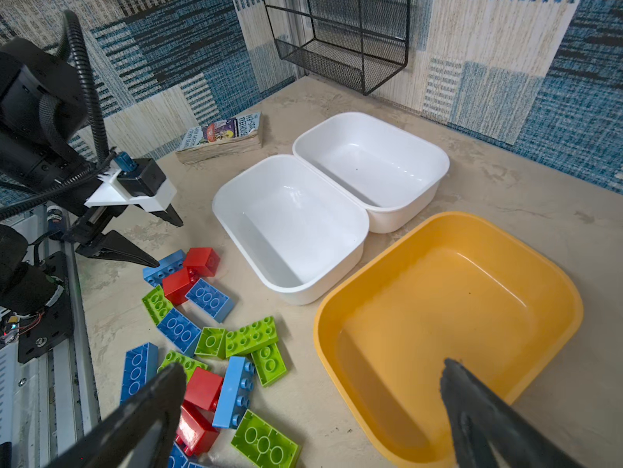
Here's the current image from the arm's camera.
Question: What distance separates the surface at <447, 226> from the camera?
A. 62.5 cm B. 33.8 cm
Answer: B

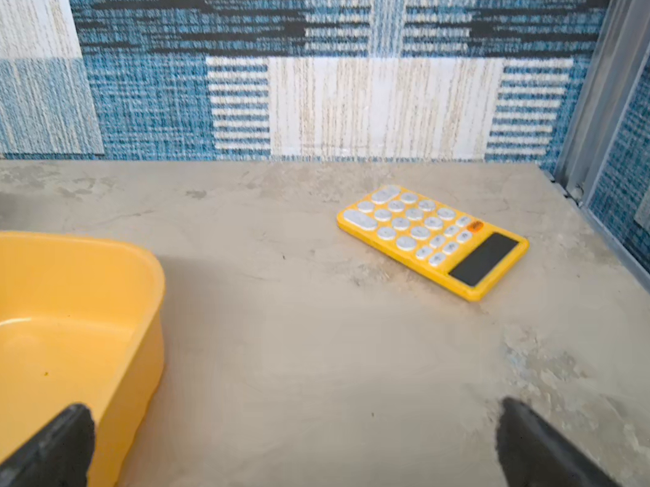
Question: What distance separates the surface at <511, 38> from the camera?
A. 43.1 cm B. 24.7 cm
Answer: A

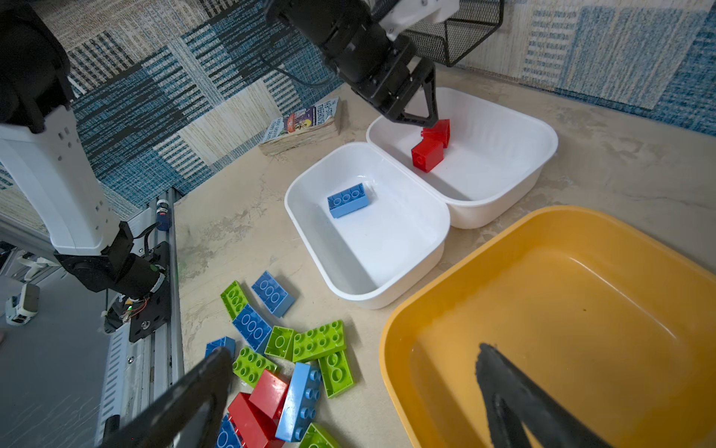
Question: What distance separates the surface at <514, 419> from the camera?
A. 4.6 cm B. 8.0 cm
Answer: B

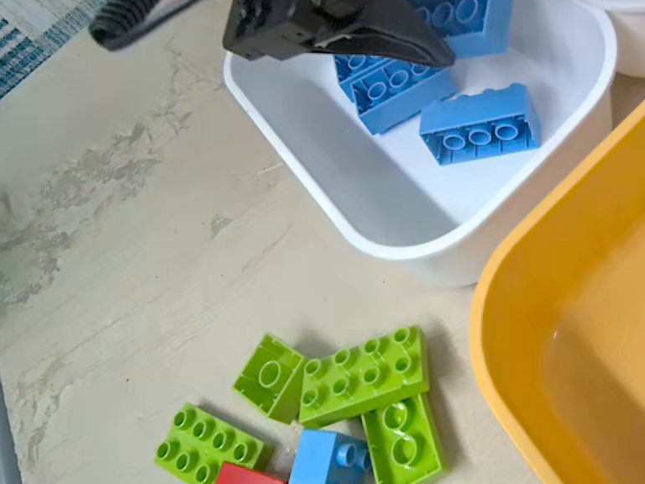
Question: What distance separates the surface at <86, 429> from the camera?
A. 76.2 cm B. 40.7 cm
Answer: B

